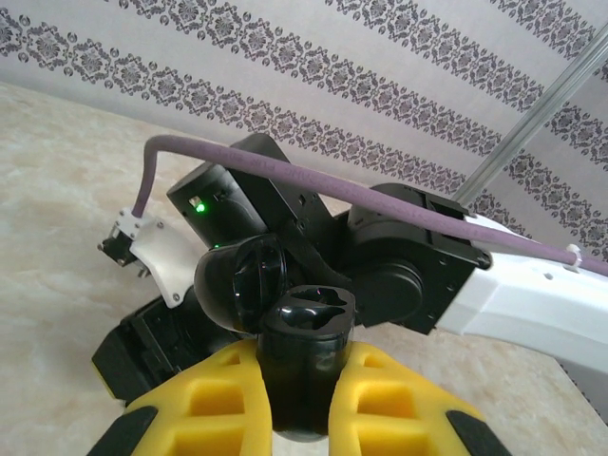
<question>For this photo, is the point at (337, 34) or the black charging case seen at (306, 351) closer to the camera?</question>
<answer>The black charging case seen at (306, 351)</answer>
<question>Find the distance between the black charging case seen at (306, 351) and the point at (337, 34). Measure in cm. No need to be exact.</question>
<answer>72 cm</answer>
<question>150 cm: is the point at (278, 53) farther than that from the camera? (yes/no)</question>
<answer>No</answer>
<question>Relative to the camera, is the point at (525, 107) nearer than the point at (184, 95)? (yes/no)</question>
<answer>No</answer>
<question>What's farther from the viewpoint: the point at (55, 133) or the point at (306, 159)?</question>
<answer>The point at (306, 159)</answer>
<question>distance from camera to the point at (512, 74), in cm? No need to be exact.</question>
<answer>83 cm</answer>
